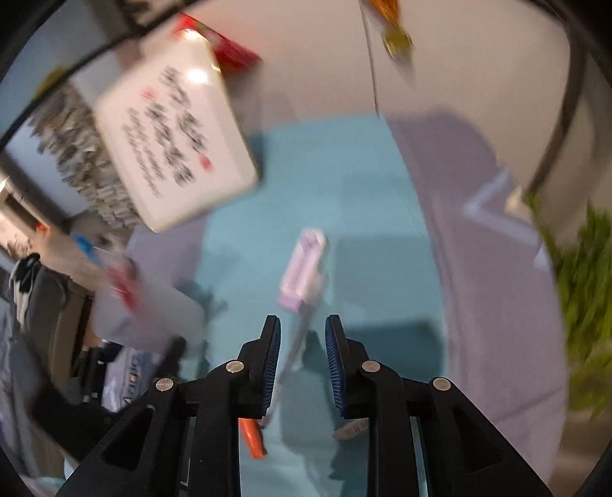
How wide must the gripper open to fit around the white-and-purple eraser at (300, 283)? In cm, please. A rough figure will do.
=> 3 cm.
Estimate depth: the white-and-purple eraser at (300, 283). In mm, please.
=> 200 mm.
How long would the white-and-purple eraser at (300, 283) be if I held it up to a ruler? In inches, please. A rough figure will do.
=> 3 in.
